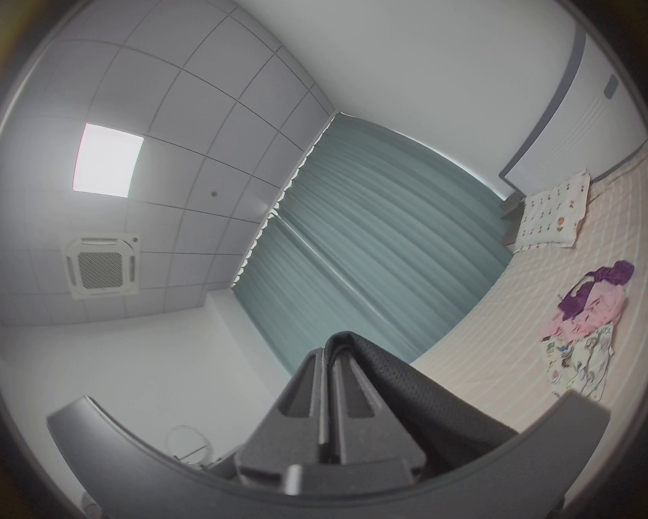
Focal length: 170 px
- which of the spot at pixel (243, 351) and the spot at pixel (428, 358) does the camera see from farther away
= spot at pixel (243, 351)
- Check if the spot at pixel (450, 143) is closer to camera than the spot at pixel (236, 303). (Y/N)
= Y
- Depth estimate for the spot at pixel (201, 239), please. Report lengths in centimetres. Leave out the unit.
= 196
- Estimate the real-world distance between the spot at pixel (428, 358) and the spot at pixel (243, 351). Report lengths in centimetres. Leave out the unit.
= 233
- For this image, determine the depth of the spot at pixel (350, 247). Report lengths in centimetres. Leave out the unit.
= 191
